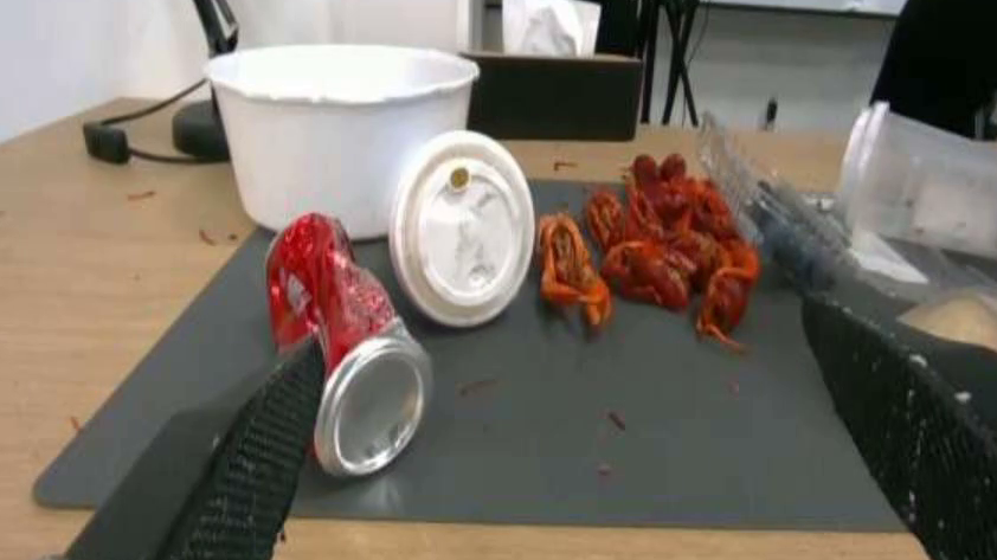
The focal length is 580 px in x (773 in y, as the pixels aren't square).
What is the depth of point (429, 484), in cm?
26.1
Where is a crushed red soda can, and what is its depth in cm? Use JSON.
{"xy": [323, 298], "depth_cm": 29.8}
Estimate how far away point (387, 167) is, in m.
0.435
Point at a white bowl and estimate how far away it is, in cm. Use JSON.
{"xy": [323, 121], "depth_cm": 40.5}
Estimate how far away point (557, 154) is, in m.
0.689
